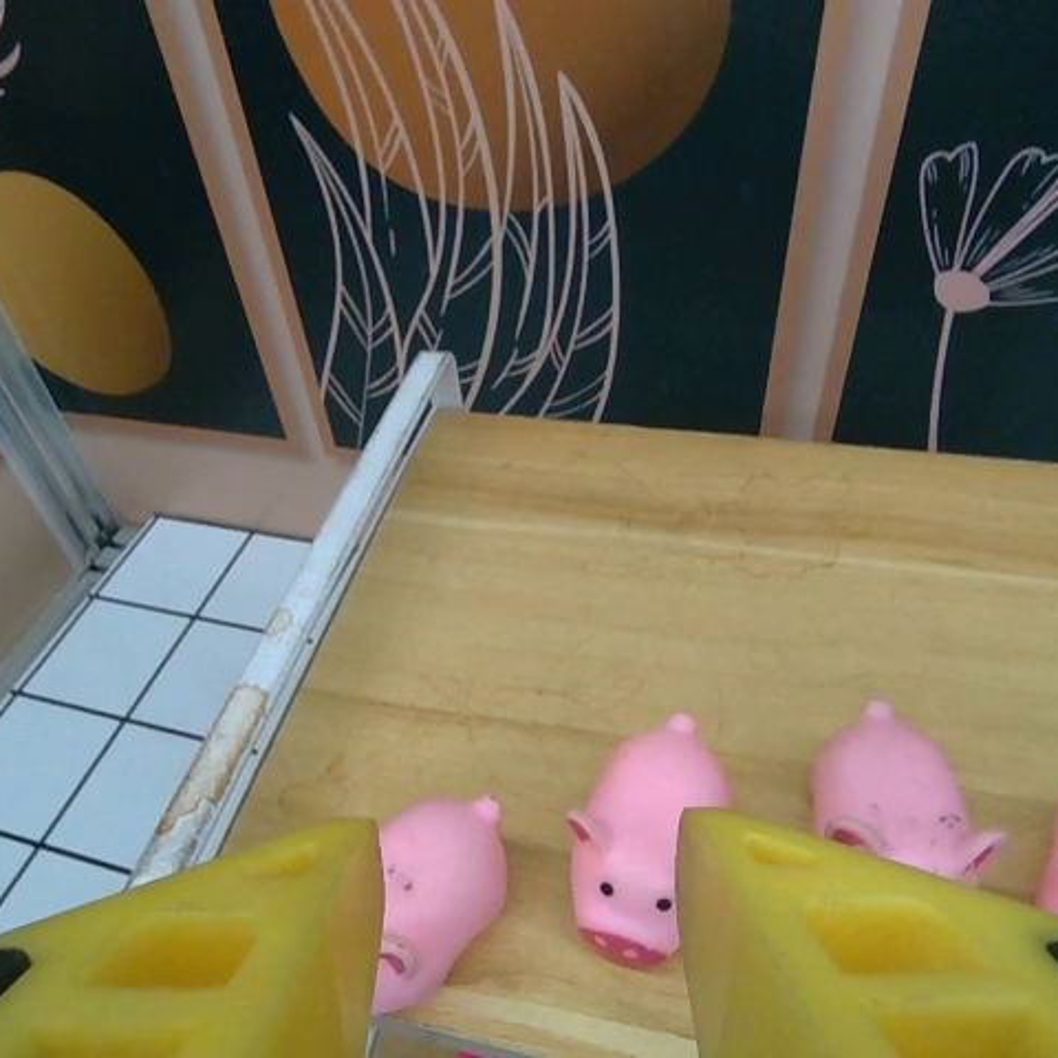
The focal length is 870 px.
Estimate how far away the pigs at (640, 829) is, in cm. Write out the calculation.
Actual span ~ 5.1 cm
Endpoints: (598, 949), (681, 715)
Span in pixels = sqrt((681 - 598)**2 + (949 - 715)**2) = 248 px
Distance from the camera = focal length * actual span / span in pixels = 870 * 5.1 / 248 = 17.9 cm
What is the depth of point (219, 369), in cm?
64.2
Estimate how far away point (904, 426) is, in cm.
51.4
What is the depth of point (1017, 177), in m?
0.41
